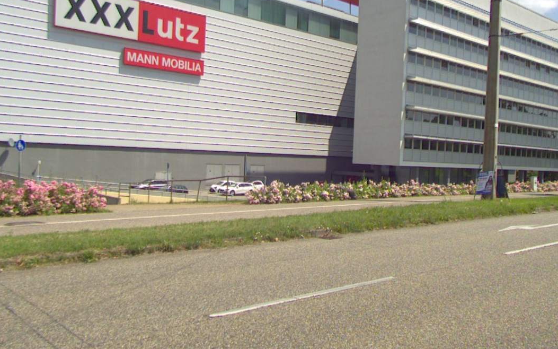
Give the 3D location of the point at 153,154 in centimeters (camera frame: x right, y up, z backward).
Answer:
(-1465, 224, -6112)

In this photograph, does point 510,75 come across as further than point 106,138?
Yes

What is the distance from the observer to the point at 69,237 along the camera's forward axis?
861 cm

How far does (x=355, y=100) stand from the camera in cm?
6901

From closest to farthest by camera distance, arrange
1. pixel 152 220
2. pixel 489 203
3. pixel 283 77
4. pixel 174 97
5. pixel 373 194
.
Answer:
pixel 152 220
pixel 489 203
pixel 373 194
pixel 174 97
pixel 283 77

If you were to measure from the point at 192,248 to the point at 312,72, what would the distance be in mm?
69731

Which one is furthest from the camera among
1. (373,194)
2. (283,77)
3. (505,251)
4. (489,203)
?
(283,77)

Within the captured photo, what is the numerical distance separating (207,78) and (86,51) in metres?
15.3

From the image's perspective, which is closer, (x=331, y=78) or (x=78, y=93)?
(x=78, y=93)

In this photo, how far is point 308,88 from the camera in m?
76.4

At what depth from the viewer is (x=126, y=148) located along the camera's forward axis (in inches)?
2319

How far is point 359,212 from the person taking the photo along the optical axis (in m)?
13.6

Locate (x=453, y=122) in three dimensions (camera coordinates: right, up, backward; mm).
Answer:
(23406, 6764, -70999)

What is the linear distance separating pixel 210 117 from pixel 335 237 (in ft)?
185

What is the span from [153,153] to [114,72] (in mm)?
9875

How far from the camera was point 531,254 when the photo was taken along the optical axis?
8921mm

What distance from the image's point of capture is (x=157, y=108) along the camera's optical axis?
60869mm

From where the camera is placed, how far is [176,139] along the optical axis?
6277 cm

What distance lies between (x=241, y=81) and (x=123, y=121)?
17272 millimetres

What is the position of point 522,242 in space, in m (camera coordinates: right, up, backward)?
(4.80, -1.28, -10.56)

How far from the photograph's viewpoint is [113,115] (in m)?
57.5

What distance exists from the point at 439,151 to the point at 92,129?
42925mm

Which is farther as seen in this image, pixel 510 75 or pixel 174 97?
pixel 510 75
